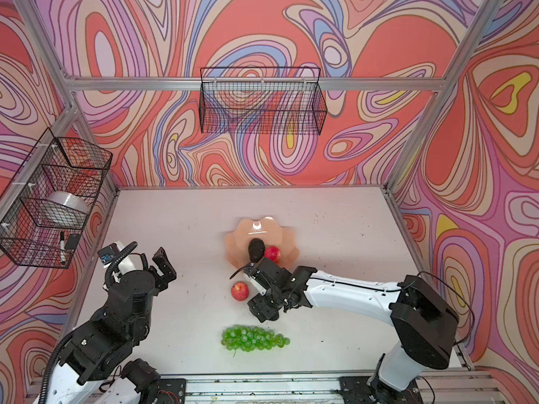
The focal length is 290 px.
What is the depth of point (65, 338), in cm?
47.1
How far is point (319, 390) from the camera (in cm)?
76.5
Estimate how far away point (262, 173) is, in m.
1.24
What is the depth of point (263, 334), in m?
0.81
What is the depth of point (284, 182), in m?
1.27
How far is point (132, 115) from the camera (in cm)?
101.9
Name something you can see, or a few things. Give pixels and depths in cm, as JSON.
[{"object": "pink faceted fruit bowl", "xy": [237, 240], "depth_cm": 102.1}, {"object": "dark avocado", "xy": [256, 247], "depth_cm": 98.7}, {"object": "aluminium frame post", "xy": [443, 93], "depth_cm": 93.4}, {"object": "green grape bunch", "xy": [235, 338], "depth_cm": 80.3}, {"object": "silver tape roll", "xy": [77, 202], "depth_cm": 74.8}]
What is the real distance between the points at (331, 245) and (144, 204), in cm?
79.9
